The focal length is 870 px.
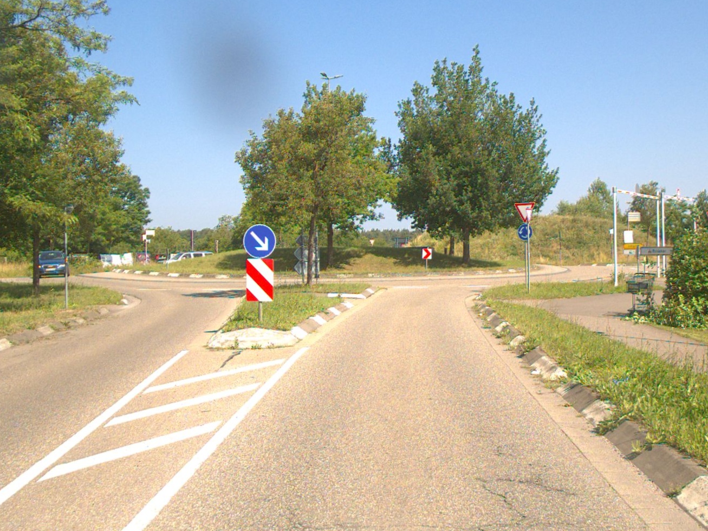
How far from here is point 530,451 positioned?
6.77m

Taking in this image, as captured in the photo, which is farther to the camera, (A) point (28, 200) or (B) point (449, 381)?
(A) point (28, 200)

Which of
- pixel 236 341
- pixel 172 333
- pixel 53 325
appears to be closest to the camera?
pixel 236 341

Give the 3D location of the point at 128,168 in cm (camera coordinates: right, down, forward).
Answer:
(-850, -349, 3336)

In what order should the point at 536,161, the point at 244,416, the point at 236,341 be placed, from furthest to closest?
the point at 536,161, the point at 236,341, the point at 244,416

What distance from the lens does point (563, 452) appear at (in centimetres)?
680

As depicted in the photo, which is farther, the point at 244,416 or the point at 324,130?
the point at 324,130

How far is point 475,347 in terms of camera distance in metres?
14.3

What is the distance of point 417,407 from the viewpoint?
863 centimetres

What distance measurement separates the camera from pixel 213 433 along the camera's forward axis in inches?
291

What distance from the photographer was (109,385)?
10.6 metres

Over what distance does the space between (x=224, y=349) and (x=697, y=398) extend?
8.08 m

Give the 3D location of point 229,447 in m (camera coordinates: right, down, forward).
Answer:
(-0.97, 1.36, 6.94)

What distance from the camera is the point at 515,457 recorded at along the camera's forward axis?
6595mm

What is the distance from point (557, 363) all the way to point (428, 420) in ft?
12.1

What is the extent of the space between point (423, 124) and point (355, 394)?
138 ft

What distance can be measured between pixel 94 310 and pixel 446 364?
15072 mm

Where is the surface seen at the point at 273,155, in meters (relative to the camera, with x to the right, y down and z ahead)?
(-2.63, -3.43, 28.81)

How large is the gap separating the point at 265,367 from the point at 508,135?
37.6 meters

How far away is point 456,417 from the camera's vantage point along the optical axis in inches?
322

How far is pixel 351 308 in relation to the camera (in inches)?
958

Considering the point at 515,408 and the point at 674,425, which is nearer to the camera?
the point at 674,425

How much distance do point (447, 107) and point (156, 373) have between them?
3856 cm
